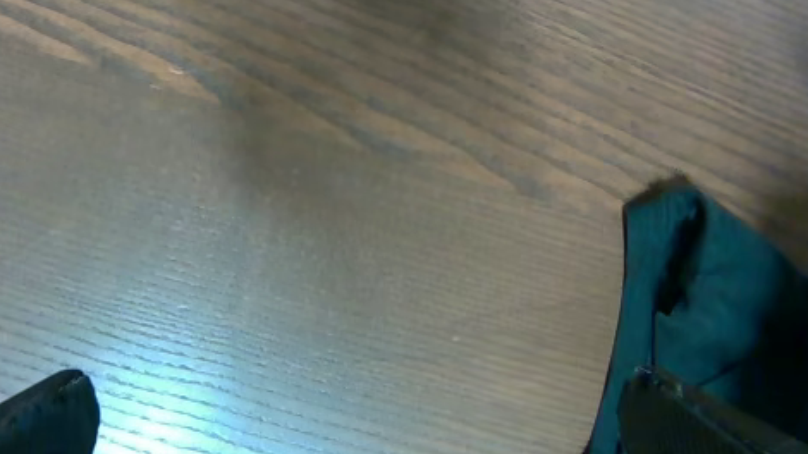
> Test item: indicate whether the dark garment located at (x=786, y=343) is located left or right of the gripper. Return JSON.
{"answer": "right"}
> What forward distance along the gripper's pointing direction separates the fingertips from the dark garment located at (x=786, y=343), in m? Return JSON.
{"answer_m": 0.186}
